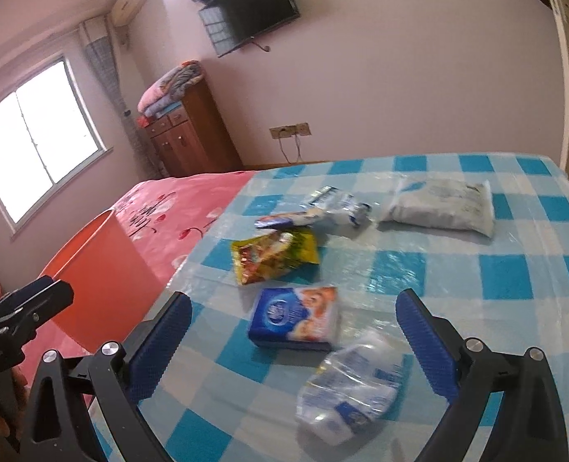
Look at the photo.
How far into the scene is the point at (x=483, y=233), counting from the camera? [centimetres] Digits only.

21.5

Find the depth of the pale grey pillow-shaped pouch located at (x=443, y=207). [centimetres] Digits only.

23.9

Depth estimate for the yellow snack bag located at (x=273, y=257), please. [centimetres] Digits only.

26.6

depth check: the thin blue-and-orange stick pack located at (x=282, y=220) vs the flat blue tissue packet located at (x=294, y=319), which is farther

thin blue-and-orange stick pack

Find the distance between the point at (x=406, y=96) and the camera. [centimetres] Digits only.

109.8

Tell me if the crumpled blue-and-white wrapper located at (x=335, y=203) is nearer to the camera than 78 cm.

yes

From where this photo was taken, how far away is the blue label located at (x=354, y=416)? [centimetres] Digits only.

12.4

